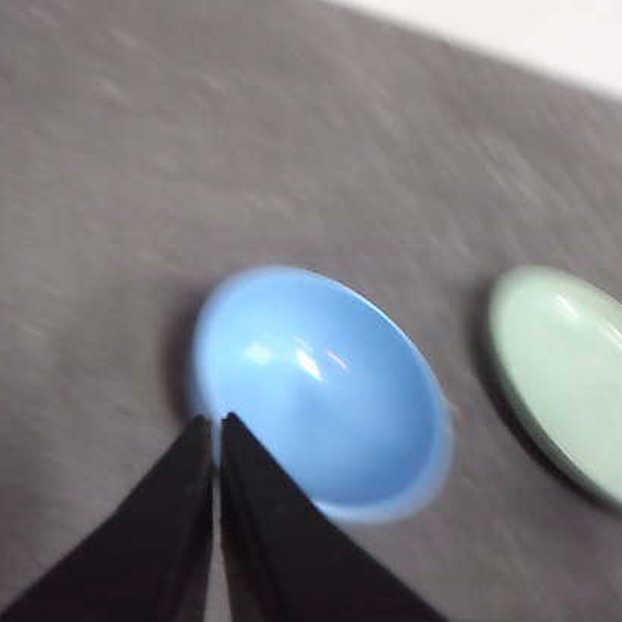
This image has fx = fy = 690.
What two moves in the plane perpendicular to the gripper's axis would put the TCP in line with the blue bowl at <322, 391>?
right: 0.058 m / down: 0.128 m
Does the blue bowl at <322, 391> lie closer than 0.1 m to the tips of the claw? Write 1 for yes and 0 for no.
0
